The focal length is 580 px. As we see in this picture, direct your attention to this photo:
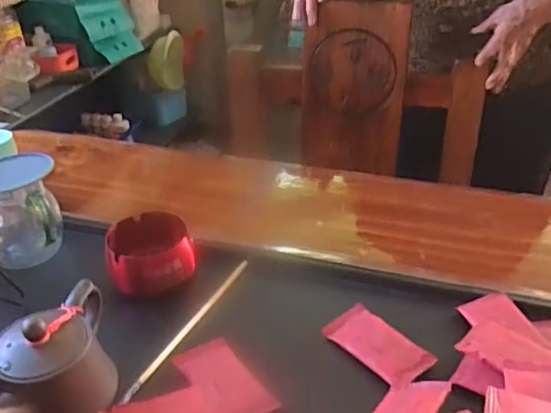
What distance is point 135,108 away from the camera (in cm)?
210.0

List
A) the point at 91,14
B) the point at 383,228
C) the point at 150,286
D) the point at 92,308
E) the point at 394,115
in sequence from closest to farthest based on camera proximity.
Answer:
the point at 92,308 → the point at 150,286 → the point at 383,228 → the point at 394,115 → the point at 91,14

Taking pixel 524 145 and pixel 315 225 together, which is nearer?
pixel 315 225

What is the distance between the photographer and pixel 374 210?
671 millimetres

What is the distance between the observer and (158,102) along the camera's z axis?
2.101 meters

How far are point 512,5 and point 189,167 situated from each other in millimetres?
550

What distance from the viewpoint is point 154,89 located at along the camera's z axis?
2.067 m

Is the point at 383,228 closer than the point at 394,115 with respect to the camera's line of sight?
Yes

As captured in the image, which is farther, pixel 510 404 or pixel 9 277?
pixel 9 277

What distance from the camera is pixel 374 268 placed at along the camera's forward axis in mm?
591

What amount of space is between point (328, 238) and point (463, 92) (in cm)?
41.2

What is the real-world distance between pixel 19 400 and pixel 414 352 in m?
0.308

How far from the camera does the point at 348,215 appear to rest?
667 millimetres

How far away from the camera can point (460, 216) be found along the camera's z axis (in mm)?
659

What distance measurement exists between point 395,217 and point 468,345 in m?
0.206

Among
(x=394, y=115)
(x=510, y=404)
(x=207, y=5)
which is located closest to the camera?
(x=510, y=404)

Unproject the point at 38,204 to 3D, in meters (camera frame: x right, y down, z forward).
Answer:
(-0.234, -0.002, 0.573)

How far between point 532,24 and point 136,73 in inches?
57.05

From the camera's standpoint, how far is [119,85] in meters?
2.035

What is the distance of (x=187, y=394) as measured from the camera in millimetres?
461

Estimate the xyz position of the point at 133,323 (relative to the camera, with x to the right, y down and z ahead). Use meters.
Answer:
(-0.142, 0.118, 0.585)

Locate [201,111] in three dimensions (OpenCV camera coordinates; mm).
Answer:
(-295, -379, 2315)

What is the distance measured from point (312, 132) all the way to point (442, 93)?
0.711 ft
